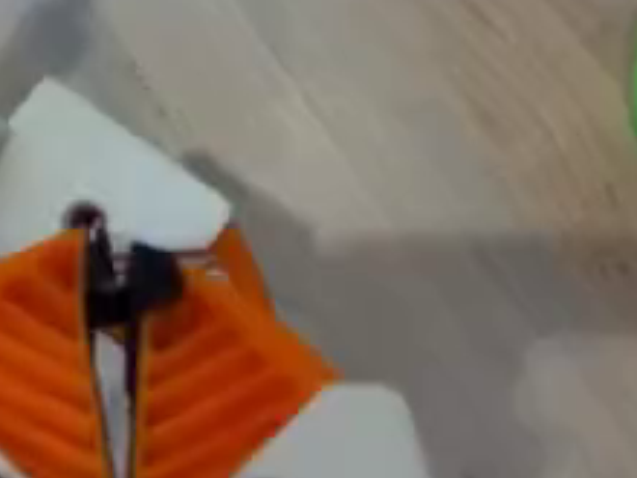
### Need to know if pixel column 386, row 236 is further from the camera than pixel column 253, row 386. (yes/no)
yes

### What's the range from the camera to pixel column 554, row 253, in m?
about 0.399 meters

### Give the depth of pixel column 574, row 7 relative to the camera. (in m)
about 0.398 meters

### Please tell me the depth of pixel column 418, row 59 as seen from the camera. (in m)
about 0.400 meters

